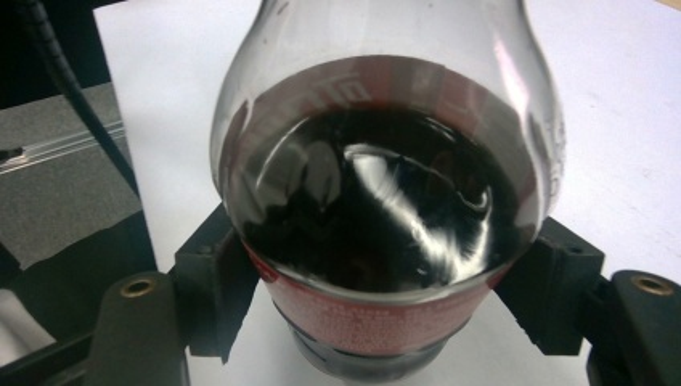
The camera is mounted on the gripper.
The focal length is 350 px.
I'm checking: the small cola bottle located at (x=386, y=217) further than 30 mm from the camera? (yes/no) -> Yes
